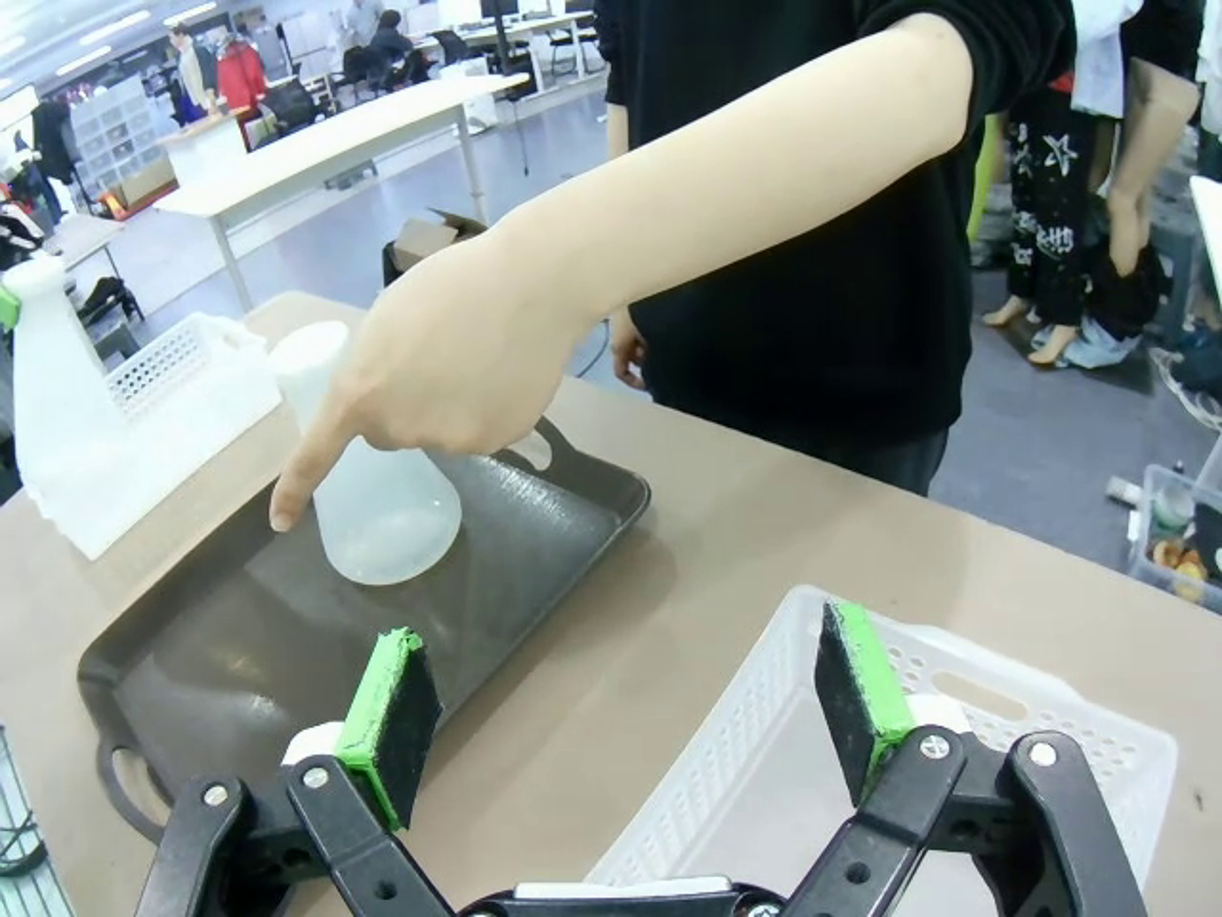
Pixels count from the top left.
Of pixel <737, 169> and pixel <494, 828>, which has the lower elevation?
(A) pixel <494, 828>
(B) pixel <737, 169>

(A) pixel <494, 828>

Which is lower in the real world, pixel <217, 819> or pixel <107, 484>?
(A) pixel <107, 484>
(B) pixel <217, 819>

(A) pixel <107, 484>

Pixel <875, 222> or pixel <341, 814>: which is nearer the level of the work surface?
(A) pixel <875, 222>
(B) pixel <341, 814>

(A) pixel <875, 222>

